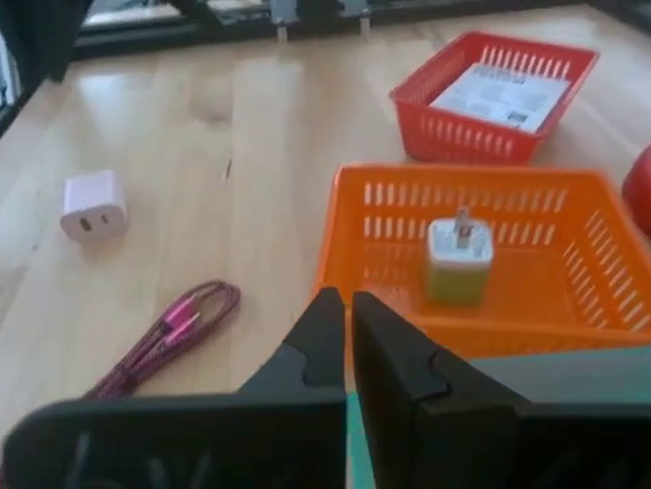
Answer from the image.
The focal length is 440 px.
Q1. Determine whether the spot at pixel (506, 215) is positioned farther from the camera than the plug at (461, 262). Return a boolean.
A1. True

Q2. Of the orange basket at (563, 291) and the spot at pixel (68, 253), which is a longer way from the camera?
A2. The spot at pixel (68, 253) is more distant.

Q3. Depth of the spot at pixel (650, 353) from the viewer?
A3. About 17.7 cm from the camera.

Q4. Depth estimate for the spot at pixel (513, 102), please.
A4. Roughly 35.9 cm.

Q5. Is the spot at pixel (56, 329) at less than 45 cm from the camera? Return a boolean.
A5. True

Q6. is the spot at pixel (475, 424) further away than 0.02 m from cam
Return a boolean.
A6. True

